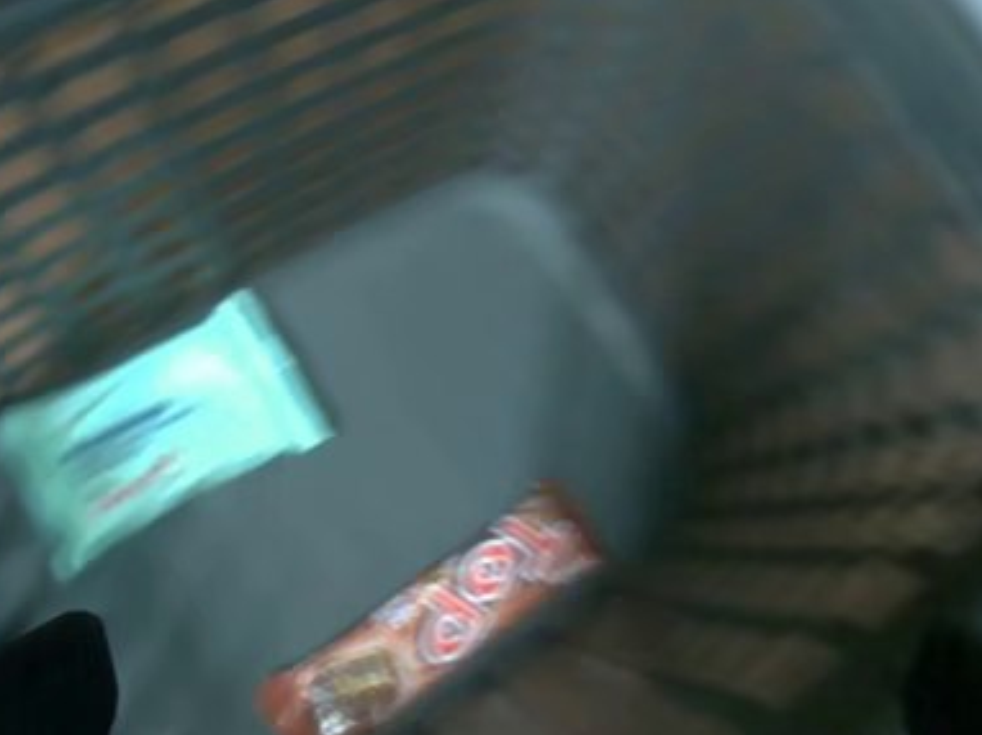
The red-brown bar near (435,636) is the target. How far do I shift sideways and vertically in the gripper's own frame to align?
33 mm to the left, 217 mm down

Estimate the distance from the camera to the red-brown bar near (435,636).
approx. 395 mm

